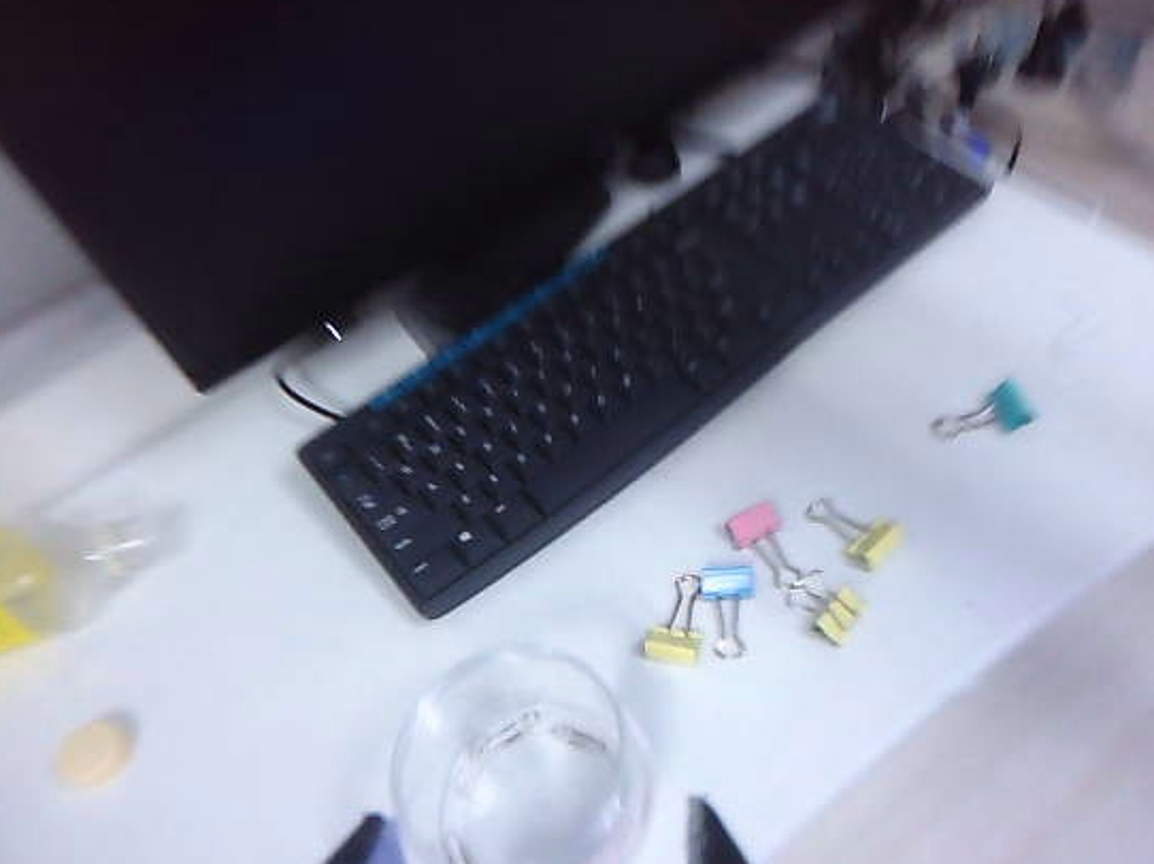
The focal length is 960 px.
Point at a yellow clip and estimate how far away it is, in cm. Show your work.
Position in the image: (665, 643)
Endpoints: (644, 641), (698, 649)
Span in the image = sqrt((698 - 644)^2 + (649 - 641)^2) = 55 px
Physical span: about 2.7 cm
Depth = focal length * physical span / span in the image = 960 * 2.7 / 55 = 47.1 cm
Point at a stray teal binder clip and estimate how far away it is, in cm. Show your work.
Position in the image: (1006, 409)
Endpoints: (948, 440), (1024, 398)
Span in the image = sqrt((1024 - 948)^2 + (440 - 398)^2) = 87 px
Physical span: about 4.6 cm
Depth = focal length * physical span / span in the image = 960 * 4.6 / 87 = 50.8 cm
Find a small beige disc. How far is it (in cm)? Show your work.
Position in the image: (96, 750)
Endpoints: (84, 725), (109, 777)
Span in the image = sqrt((109 - 84)^2 + (777 - 725)^2) = 58 px
Physical span: about 3.0 cm
Depth = focal length * physical span / span in the image = 960 * 3.0 / 58 = 49.7 cm
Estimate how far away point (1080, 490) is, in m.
0.498
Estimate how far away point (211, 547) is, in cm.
56.5
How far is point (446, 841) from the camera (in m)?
0.440
